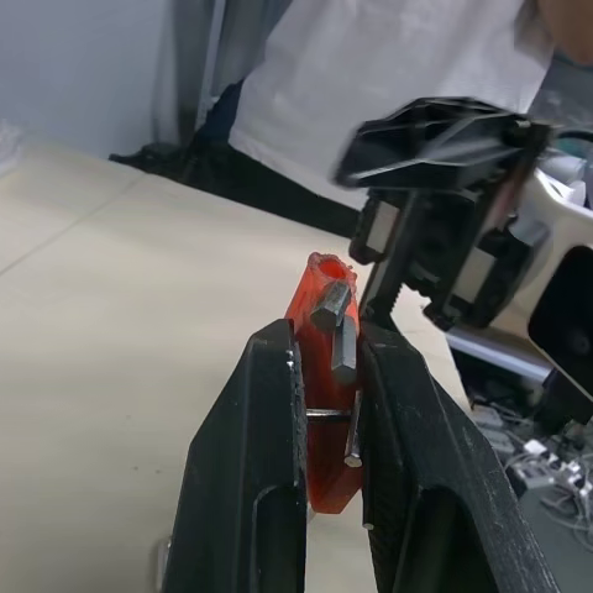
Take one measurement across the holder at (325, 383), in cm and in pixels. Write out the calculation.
True size ≈ 5.0 cm
Edges: (318, 253), (333, 512)
Size in pixels = √((333 - 318)² + (512 - 253)²) = 259 px
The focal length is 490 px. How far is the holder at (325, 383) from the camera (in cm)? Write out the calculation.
Distance = focal length · true size / size in pixels = 490 · 5.0 / 259 = 9.5 cm
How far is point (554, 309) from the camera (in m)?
0.170
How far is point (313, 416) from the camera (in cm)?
8.4
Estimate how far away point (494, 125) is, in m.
0.166
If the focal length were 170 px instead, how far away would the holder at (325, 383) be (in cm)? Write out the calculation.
Distance = focal length · true size / size in pixels = 170 · 5.0 / 259 = 3.3 cm
